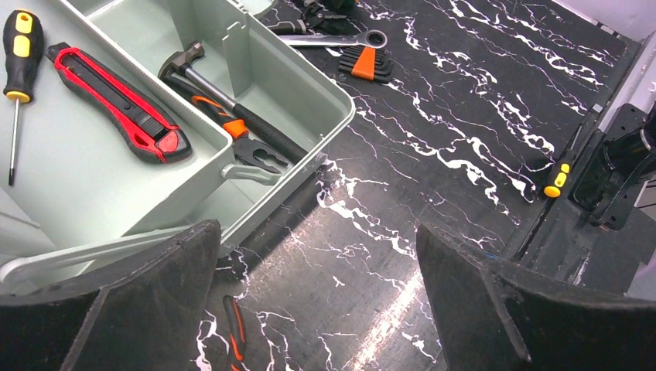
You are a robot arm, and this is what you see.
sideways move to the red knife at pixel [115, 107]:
0.16 m left
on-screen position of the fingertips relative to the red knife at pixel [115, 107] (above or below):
below
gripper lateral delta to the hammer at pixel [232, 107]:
0.11 m left
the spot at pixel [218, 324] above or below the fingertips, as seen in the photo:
below
